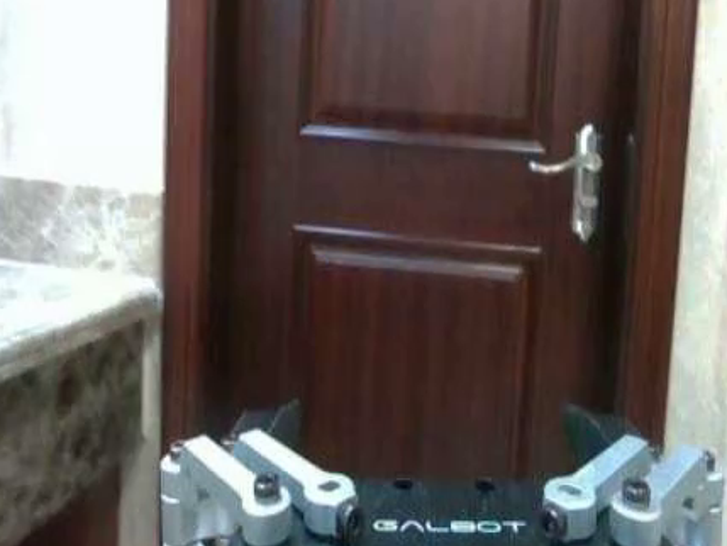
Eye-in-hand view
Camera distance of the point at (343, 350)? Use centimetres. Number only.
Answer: 101.5
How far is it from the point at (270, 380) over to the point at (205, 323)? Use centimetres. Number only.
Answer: 15.6
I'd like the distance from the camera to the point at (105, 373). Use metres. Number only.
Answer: 0.852
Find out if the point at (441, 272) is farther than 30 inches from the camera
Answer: Yes.
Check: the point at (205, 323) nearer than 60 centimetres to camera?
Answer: No.
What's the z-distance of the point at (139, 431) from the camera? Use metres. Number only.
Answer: 0.959
